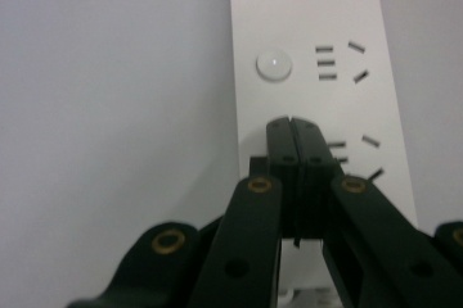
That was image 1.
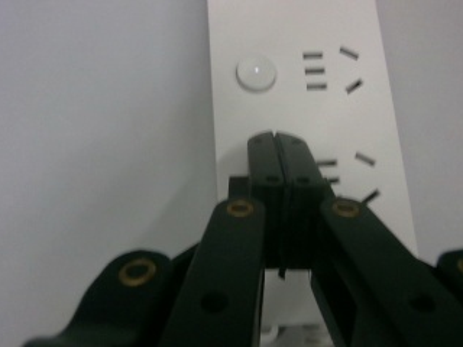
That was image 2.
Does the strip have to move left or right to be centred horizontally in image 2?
left
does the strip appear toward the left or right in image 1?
right
